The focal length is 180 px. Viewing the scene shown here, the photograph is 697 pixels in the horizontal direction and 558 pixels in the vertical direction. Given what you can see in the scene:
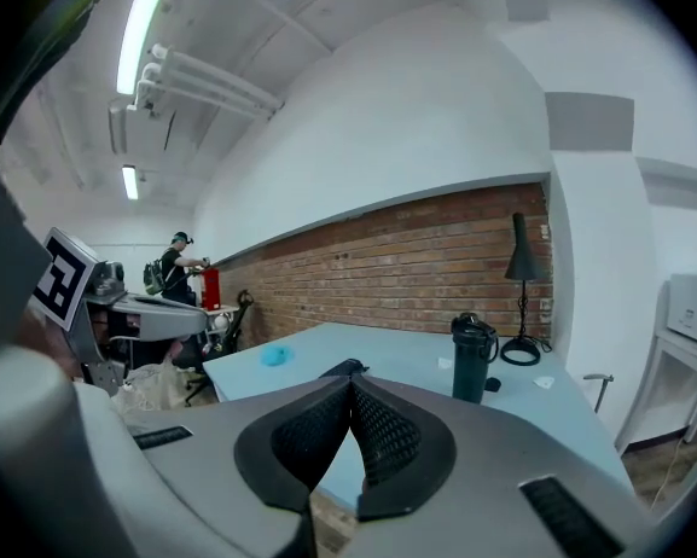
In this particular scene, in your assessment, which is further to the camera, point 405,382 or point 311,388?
point 405,382

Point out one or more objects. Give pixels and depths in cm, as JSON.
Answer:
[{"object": "black lidded tumbler", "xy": [470, 359], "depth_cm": 30.5}]

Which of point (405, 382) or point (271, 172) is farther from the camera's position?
point (271, 172)

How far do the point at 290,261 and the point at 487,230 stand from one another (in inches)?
53.70

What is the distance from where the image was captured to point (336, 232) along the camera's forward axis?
1.181 m

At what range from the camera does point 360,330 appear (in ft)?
3.286

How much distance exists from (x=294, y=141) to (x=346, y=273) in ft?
3.754

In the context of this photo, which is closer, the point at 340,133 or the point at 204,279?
the point at 340,133

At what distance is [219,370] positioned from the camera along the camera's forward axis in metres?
0.565

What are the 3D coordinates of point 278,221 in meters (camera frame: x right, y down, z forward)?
(-0.547, -0.450, 1.353)

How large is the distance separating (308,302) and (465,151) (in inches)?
51.86

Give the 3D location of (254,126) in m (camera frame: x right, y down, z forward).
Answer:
(-1.162, -1.878, 1.735)

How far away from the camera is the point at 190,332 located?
0.145m

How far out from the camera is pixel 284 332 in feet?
5.249

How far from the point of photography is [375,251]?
102.0 cm

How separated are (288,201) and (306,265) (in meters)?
0.501

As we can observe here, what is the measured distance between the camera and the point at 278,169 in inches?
53.57

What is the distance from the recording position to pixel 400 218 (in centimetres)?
92.0
